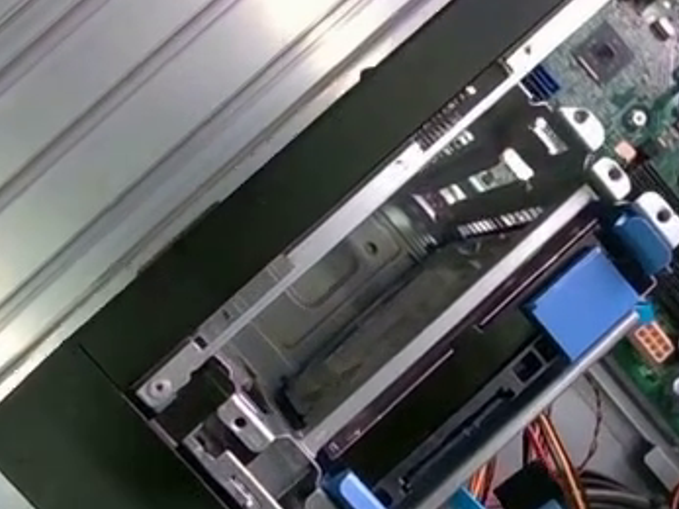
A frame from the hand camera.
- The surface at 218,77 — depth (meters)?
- roughly 0.365m
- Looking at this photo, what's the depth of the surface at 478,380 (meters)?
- roughly 0.218m
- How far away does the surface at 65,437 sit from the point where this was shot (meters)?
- roughly 0.179m
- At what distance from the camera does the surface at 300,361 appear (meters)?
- roughly 0.359m
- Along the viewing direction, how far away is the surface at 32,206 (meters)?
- roughly 0.349m
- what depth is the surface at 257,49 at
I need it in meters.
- roughly 0.368m
